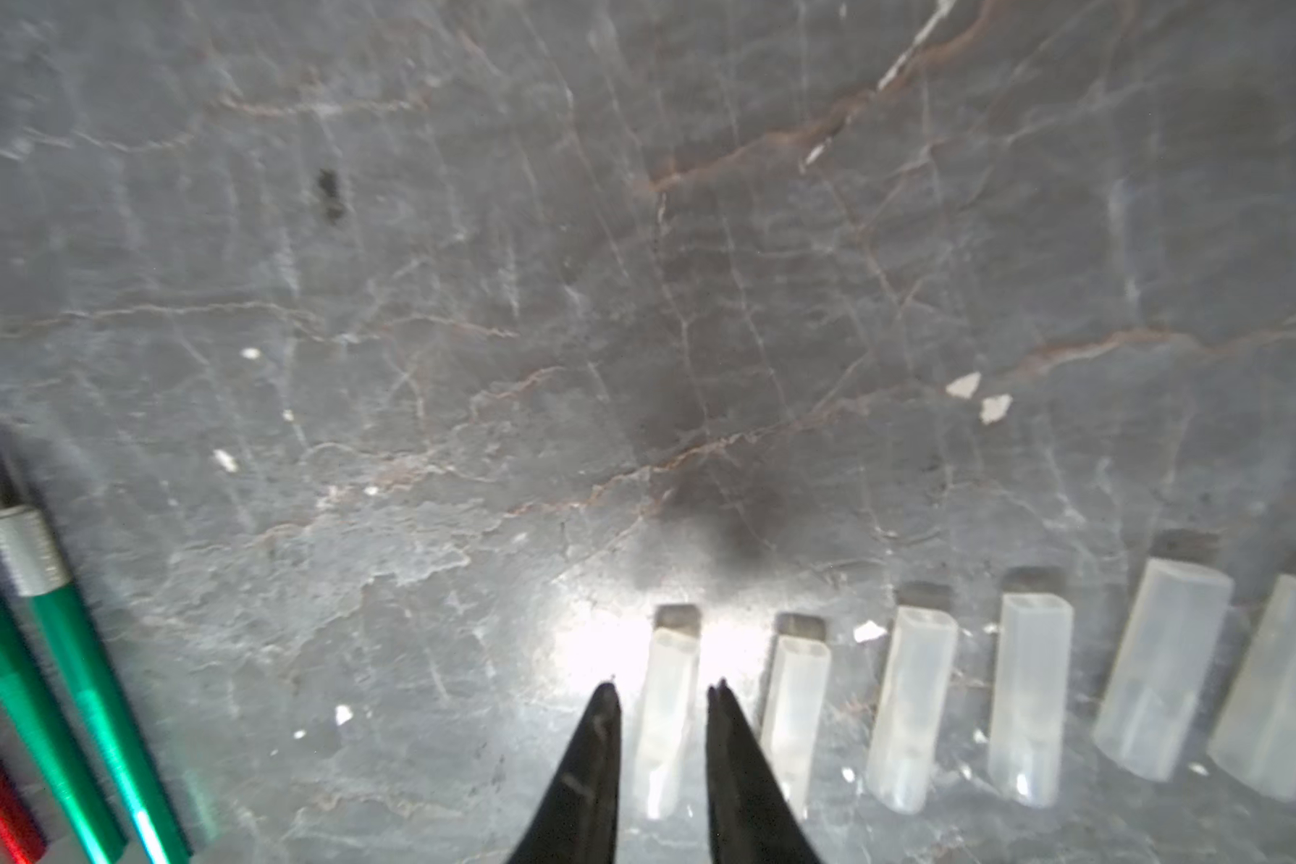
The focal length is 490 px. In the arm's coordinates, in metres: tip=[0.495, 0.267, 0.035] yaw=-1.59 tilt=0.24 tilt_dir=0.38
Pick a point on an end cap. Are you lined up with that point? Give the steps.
End cap: at (670, 718)
Going straight down, the gripper lands at: (680, 640)
Gap right in the picture ≈ -0.002 m
Gap up in the picture ≈ -0.021 m
Picture right, in the arm's axes = (cos(yaw), sin(yaw)) = (cos(-1.59), sin(-1.59)) = (-0.019, -1.000)
Picture up, in the arm's axes = (-sin(yaw), cos(yaw)) = (1.000, -0.019)
Move = gap right × picture right + gap up × picture up = -0.002 × (-0.019, -1.000) + (-0.021) × (1.000, -0.019) = (-0.021, 0.002) m
New position = tip + move = (0.495, 0.267) + (-0.021, 0.002) = (0.474, 0.269) m
Distance to move = √((-0.021)² + 0.002²) = 0.021 m
Lined up (within 0.02 m)? 0.021 ≥ 0.02, so no
